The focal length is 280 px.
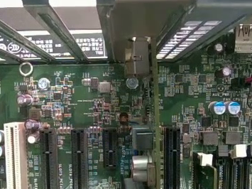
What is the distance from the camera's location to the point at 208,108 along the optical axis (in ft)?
0.61

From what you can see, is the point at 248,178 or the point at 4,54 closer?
the point at 4,54

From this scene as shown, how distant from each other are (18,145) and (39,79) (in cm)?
4.5

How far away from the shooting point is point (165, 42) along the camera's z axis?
0.414 ft

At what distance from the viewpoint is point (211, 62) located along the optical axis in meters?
0.19

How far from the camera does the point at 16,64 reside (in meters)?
0.18

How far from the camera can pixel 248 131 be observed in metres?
0.19

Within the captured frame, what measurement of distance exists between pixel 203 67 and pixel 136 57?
77 millimetres

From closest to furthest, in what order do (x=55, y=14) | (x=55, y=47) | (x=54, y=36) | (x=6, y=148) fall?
(x=55, y=14) < (x=54, y=36) < (x=55, y=47) < (x=6, y=148)

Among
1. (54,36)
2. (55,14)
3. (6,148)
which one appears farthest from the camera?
(6,148)

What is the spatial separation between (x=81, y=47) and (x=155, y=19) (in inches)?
2.11

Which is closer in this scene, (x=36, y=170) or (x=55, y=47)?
(x=55, y=47)

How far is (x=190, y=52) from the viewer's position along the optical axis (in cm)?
15.8

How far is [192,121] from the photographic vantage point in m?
0.19

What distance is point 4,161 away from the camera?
7.00 inches

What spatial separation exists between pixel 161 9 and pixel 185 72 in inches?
4.08

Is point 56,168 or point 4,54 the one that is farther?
point 56,168

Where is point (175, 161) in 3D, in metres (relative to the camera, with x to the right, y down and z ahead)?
(0.032, 0.043, 0.178)

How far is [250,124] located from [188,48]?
80 mm

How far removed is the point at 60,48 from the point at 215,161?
0.379ft

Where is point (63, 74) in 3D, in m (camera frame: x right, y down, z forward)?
(-0.041, -0.012, 0.185)

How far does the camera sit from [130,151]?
18.5cm

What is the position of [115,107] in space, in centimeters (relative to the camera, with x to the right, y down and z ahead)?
(-0.7, 0.9, 18.6)
